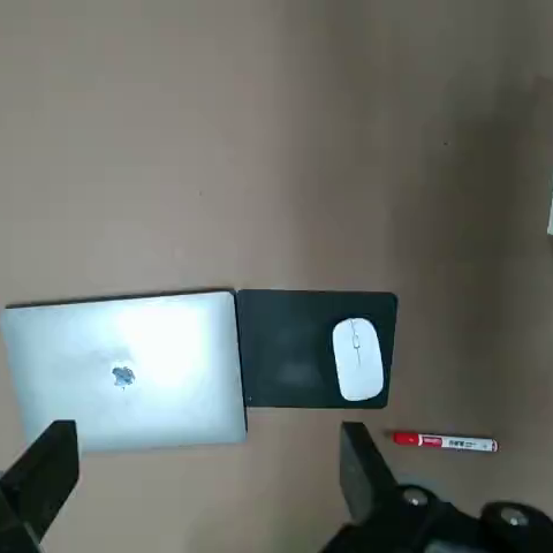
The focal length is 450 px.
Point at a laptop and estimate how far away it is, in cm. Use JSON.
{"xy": [143, 371], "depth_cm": 59.3}
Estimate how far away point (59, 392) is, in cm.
60.1
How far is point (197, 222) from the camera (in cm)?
56.0
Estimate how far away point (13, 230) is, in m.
0.564
